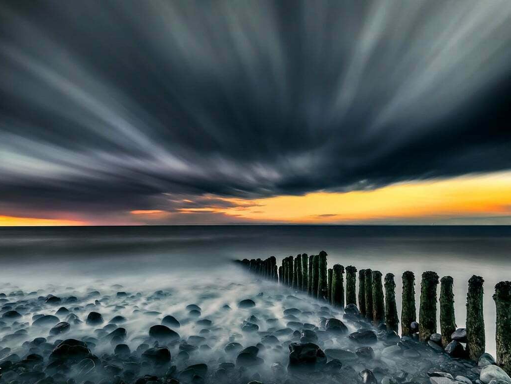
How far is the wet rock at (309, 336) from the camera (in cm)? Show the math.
Opposite edges: (300, 337), (318, 337)
Actual span ≈ 37.3 cm
Span in pixels = 318 − 300 = 18 px
Focal length ≈ 260 px
Depth = focal length × actual span / span in pixels = 260 × 37.3 / 18 = 538.8 cm
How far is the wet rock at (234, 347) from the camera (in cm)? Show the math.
Opposite edges: (224, 347), (242, 346)
Actual span ≈ 34.8 cm
Span in pixels = √((242 − 224)² + (347 − 346)²) = 18 px
Depth = focal length × actual span / span in pixels = 260 × 34.8 / 18 = 502.7 cm
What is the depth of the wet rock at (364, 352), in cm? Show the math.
Opposite edges: (355, 352), (373, 352)
Actual span ≈ 33.1 cm
Span in pixels = 373 − 355 = 18 px
Depth = focal length × actual span / span in pixels = 260 × 33.1 / 18 = 478.1 cm
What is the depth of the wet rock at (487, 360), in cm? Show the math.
Opposite edges: (477, 362), (495, 362)
Actual span ≈ 29.5 cm
Span in pixels = 495 − 477 = 18 px
Depth = focal length × actual span / span in pixels = 260 × 29.5 / 18 = 426.1 cm
